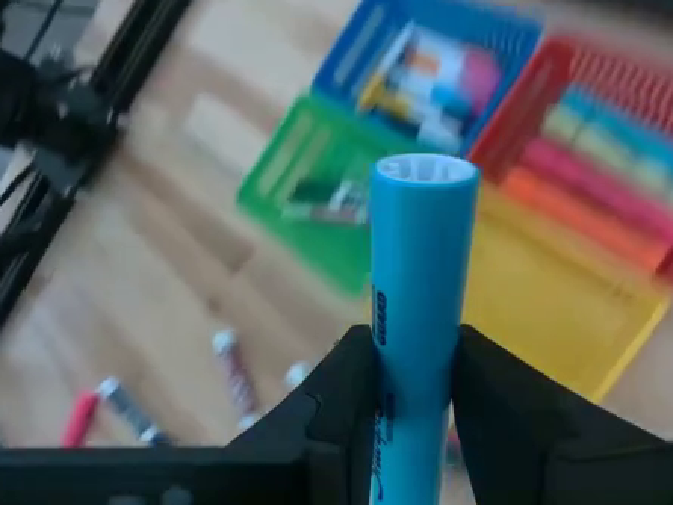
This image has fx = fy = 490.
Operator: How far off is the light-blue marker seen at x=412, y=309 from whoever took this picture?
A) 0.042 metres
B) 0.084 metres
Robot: B
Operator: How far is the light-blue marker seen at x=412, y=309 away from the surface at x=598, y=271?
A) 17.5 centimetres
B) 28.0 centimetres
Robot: B
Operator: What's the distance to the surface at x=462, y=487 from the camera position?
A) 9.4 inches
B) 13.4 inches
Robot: B
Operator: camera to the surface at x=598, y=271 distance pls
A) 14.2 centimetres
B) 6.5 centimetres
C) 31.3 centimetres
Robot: C
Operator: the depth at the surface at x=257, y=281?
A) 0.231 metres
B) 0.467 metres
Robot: B
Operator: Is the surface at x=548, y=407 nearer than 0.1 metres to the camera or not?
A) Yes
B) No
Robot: A
